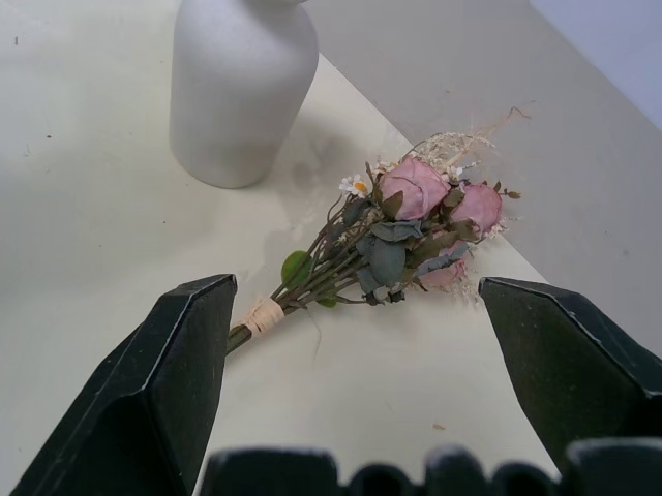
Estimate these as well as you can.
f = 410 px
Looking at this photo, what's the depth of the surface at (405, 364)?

30 cm

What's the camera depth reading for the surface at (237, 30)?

20 cm

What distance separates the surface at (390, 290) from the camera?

28 cm

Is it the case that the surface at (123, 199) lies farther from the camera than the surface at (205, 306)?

yes

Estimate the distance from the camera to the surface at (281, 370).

26 cm

